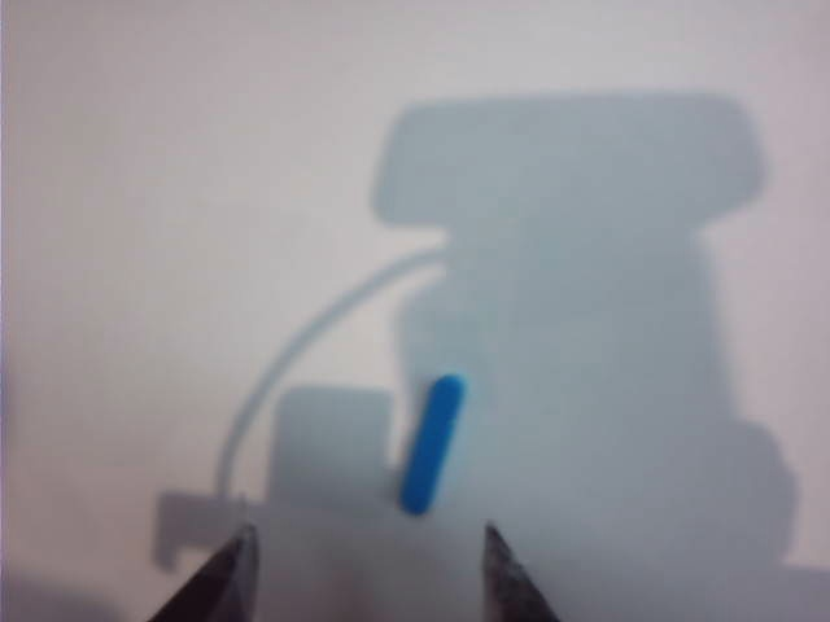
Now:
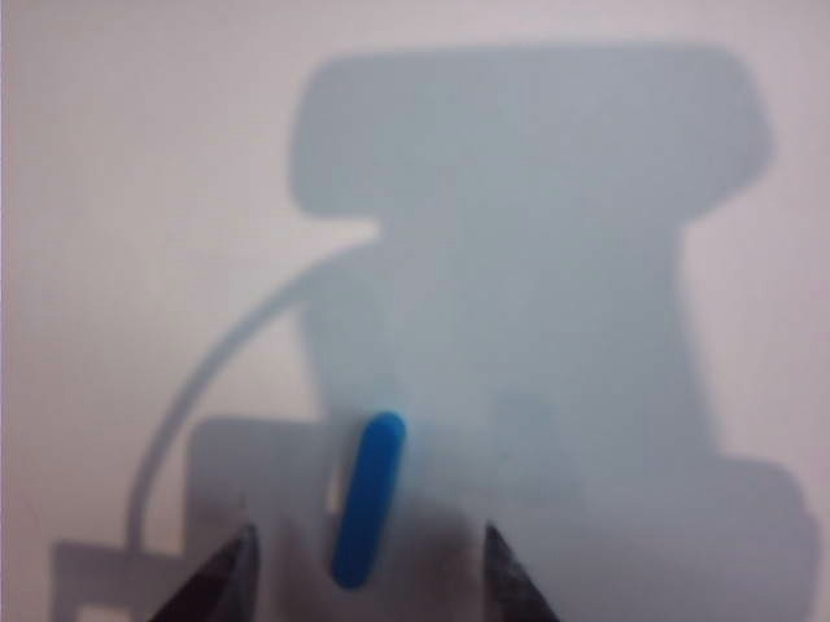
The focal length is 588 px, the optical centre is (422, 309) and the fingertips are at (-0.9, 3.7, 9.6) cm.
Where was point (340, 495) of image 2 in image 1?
[408, 442]
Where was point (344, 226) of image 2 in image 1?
[419, 233]
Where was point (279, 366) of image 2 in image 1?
[359, 341]
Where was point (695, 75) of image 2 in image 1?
[702, 117]
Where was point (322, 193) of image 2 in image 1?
[402, 209]
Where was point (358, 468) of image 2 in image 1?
[425, 417]
